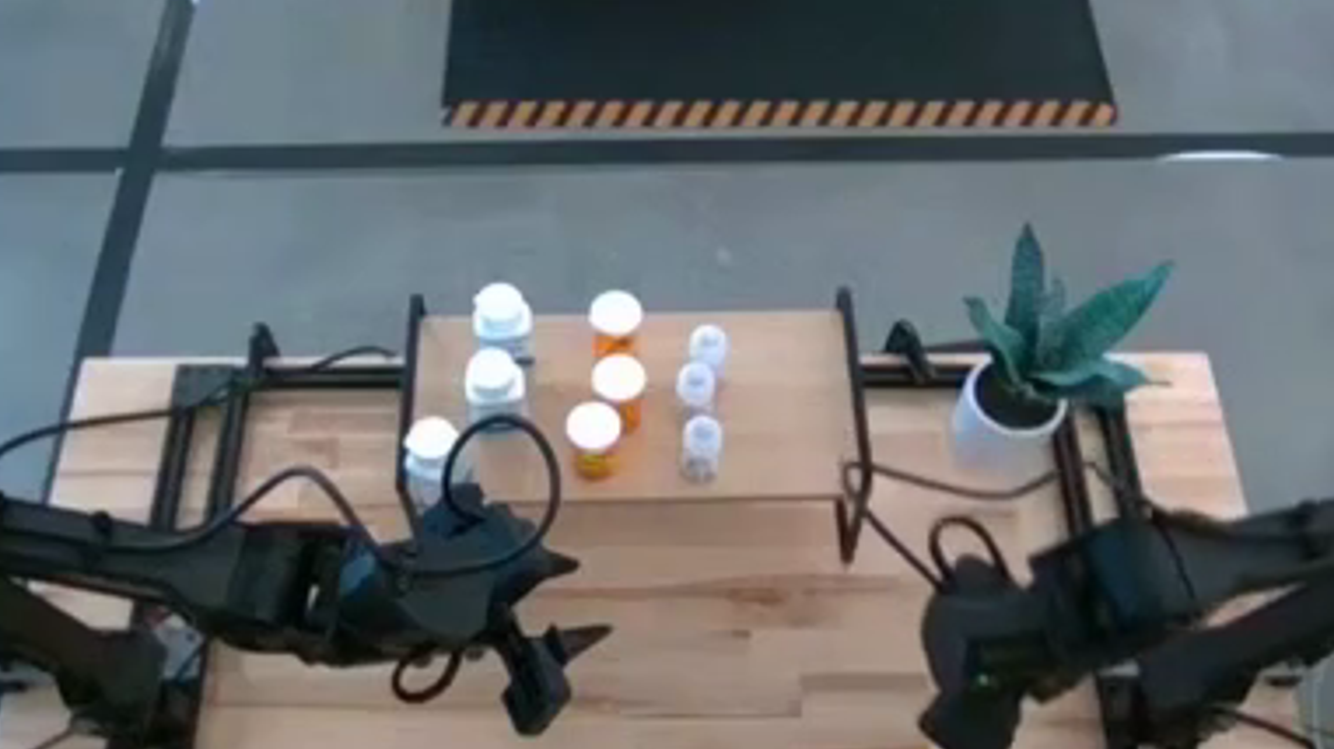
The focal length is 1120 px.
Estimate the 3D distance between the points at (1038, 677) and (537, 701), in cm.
34.8
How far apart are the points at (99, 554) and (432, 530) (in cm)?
23.5
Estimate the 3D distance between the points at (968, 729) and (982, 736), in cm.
1.1
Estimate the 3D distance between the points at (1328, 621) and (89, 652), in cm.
93.6
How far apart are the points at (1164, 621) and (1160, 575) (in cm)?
2.7
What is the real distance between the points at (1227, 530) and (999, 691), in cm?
20.7
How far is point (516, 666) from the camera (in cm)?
74.2
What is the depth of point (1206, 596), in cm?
63.4
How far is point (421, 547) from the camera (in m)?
0.653
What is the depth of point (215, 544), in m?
0.674
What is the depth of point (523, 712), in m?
0.738
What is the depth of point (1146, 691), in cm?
93.8
